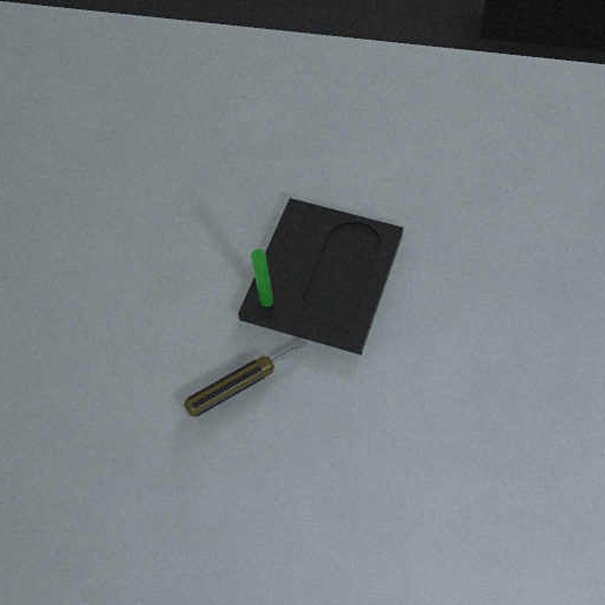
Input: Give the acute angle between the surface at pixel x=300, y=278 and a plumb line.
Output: 90°
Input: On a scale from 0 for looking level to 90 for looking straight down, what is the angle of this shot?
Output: 60°
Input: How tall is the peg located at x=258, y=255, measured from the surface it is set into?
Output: 65 millimetres
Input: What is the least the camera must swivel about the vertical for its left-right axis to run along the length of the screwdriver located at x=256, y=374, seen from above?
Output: 31°
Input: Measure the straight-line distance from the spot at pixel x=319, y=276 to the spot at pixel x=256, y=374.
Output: 100 millimetres
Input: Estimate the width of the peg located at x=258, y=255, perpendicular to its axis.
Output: 10 millimetres
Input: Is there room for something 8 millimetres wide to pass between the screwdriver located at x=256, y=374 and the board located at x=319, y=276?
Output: no
